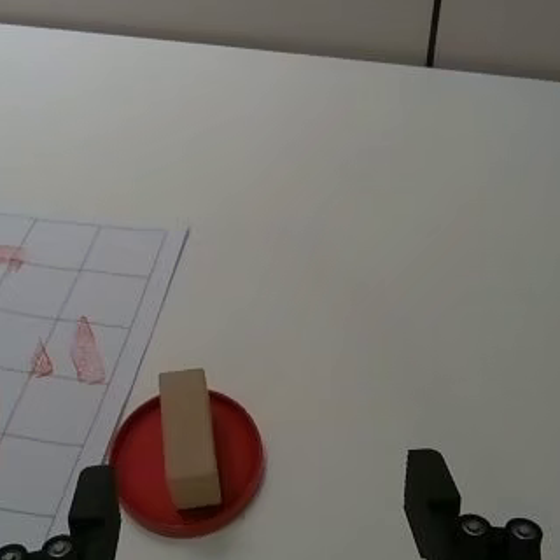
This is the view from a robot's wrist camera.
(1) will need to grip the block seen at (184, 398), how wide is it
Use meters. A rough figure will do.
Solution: 0.02 meters
